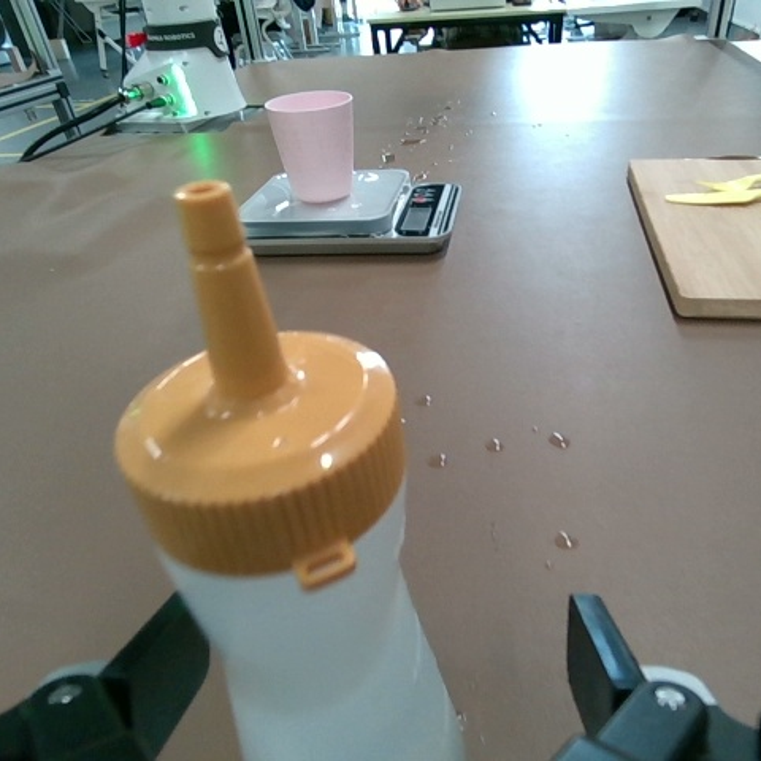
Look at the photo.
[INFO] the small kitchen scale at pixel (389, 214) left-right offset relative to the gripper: left: 25 millimeters
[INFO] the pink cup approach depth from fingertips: 374 millimeters
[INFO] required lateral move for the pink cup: left
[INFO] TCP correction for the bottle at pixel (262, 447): left: 15 millimeters; up: 58 millimeters
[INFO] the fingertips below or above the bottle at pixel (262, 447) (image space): below
